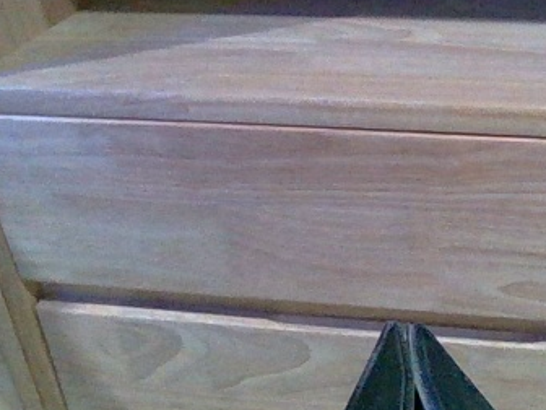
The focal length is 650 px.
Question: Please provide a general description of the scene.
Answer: The photo shows a close view of a light wooden piece of furniture with two drawer fronts, one above the other, beneath a flat wooden surface. The wood has a visible grain, and a shadow falls across part of the upper surface. A dark, pointed gripper extends into view from the bottom edge.

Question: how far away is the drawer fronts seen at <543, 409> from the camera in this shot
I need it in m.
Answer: ~0.456 m

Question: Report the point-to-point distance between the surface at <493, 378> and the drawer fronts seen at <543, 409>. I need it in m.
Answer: ~0.049 m

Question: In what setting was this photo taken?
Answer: In front of wooden drawers

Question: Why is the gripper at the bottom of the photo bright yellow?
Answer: The gripper is not bright yellow; it is dark in colour.

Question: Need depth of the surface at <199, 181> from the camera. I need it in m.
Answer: ~0.409 m

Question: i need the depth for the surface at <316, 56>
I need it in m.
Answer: ~0.430 m

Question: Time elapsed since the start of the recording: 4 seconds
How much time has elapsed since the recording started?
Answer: The elapsed time since the recording started is 4 seconds.

